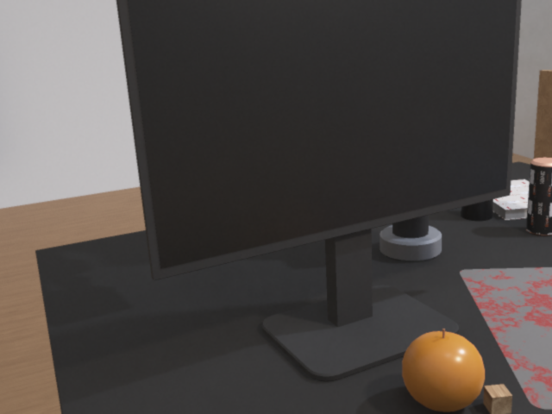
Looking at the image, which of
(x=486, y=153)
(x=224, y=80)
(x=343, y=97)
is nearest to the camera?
(x=224, y=80)

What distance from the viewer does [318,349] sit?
0.744 metres

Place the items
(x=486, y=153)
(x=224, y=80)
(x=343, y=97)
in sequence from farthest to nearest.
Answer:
(x=486, y=153)
(x=343, y=97)
(x=224, y=80)

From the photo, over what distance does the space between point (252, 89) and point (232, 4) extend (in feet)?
0.288

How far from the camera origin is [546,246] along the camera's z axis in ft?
3.428

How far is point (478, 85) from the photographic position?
31.19 inches

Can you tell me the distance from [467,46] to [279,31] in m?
0.269

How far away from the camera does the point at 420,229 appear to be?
3.339 ft

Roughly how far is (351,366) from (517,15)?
49.8 centimetres

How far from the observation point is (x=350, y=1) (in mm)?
678

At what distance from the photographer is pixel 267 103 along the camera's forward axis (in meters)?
0.662

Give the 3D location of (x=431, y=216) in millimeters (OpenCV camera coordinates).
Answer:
(316, 18, 1233)

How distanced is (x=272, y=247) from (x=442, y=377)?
234 mm

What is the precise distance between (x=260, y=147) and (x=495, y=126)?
35.2cm

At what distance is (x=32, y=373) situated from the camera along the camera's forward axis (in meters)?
2.420

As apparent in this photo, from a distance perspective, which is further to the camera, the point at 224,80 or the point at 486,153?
the point at 486,153

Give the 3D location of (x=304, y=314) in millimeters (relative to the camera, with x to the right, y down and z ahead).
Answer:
(38, 147, 835)

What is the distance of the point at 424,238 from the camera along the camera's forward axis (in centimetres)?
101.6

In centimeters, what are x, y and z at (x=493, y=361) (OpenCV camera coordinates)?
(25.6, 18.2, 71.5)

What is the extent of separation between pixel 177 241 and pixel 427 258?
50.8 centimetres

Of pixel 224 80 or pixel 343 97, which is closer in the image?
pixel 224 80

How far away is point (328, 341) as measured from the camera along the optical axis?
2.503 feet
